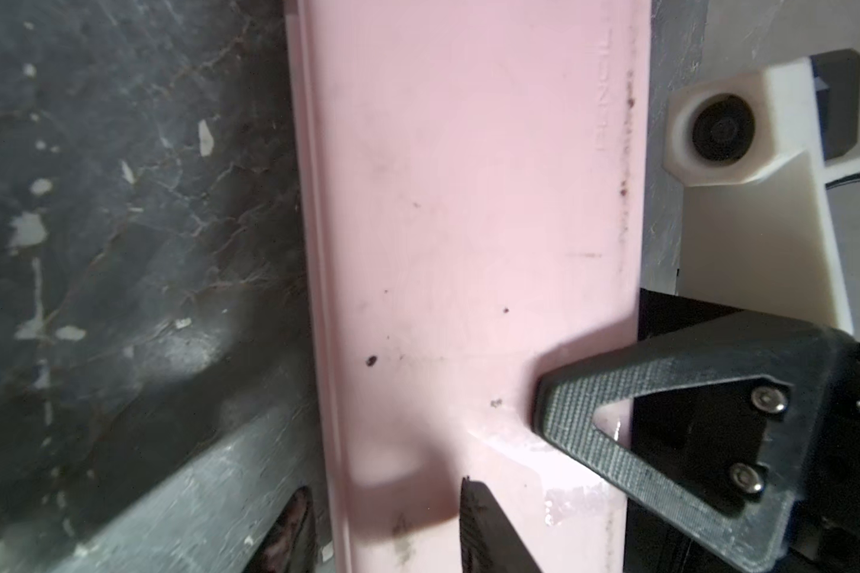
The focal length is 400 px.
1. Are the gripper fingertips closer than 0.044 m to the pink case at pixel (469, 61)?
no
